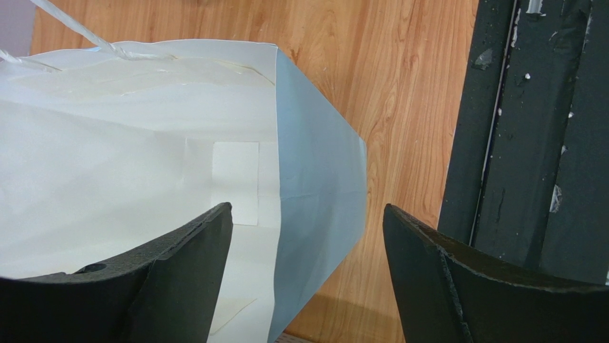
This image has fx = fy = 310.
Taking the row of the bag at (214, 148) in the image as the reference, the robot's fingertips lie below it.
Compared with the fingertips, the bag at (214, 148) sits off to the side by 13.0 centimetres left.
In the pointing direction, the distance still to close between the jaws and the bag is 21.7 centimetres.
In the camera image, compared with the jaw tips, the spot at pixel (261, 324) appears lower.
